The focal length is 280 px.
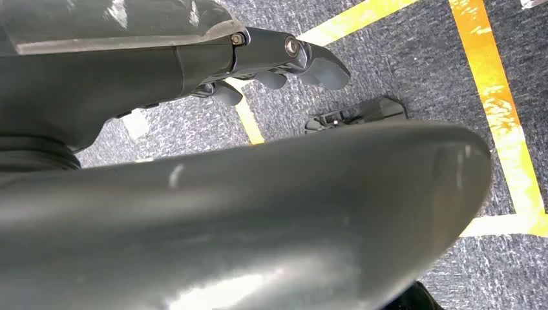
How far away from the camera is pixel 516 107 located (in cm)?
86.6

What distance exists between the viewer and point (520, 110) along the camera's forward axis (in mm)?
865

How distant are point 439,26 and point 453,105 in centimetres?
26.1

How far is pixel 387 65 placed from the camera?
100.1cm

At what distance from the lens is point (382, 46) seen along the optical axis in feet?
3.260

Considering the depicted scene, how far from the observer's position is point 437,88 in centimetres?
94.2

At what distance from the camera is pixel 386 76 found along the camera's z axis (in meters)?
1.011

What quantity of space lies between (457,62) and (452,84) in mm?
68

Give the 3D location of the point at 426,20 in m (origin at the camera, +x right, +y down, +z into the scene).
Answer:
(0.500, -0.435, 0.906)

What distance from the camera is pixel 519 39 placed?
0.824 m

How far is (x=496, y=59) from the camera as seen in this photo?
85.8 cm

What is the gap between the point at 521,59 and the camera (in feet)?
2.735

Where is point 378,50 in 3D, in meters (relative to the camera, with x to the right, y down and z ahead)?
(0.376, -0.370, 1.004)

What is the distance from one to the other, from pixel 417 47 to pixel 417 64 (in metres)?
0.057

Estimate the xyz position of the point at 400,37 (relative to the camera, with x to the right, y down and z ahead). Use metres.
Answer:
(0.437, -0.398, 0.957)

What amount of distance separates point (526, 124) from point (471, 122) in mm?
146
